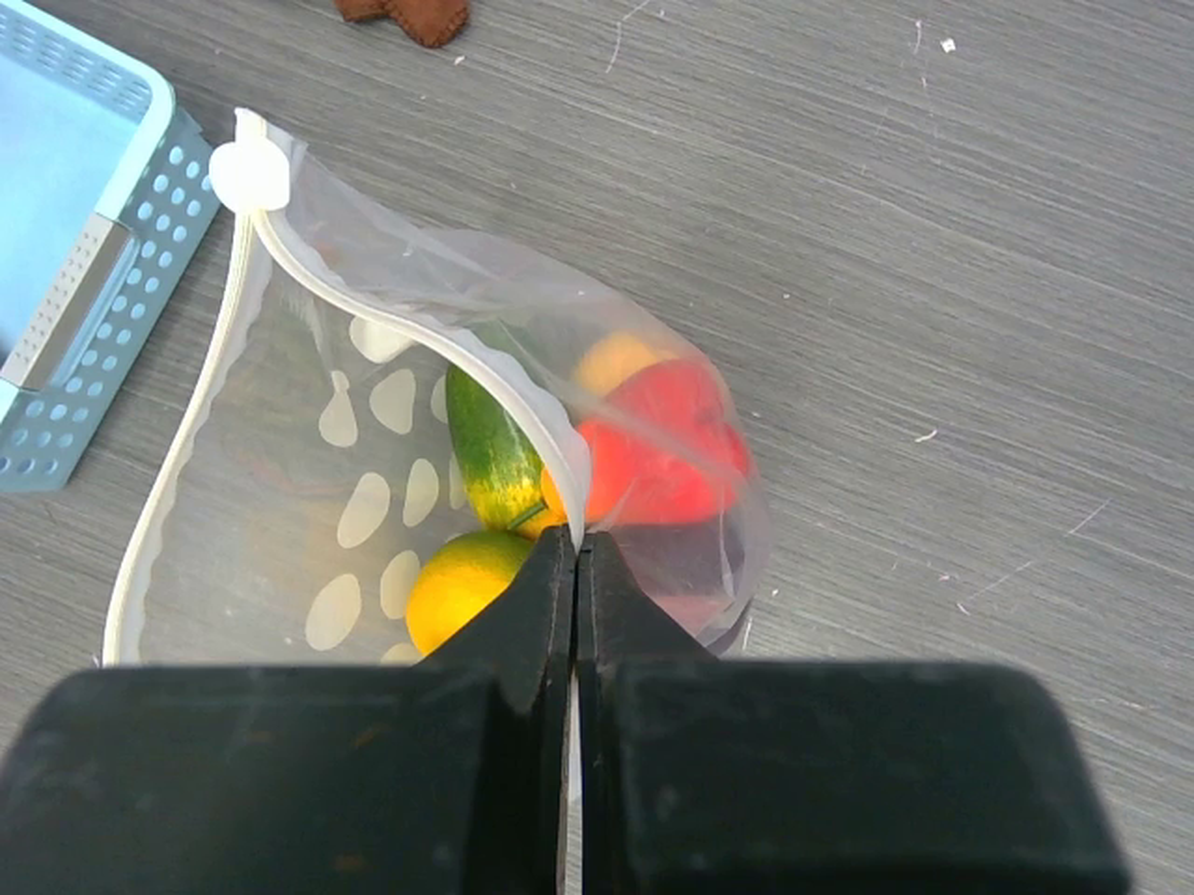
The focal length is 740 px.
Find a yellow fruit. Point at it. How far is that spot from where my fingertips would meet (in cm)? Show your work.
Where the fingertips would meet: at (576, 544), depth: about 14.9 cm
Yellow fruit: at (458, 584), depth: about 29.1 cm
Forward = object depth - fingertip depth = 29.1 - 14.9 = 14.2 cm
Right of the fingertips: about -4.9 cm
Down from the fingertips: about 3.3 cm
Distance = sqrt(forward^2 + right^2 + down^2) = sqrt(14.2^2 + (-4.9)^2 + 3.3^2) = 15.4 cm
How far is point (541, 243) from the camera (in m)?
0.384
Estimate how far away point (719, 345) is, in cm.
37.9
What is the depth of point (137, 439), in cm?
38.1
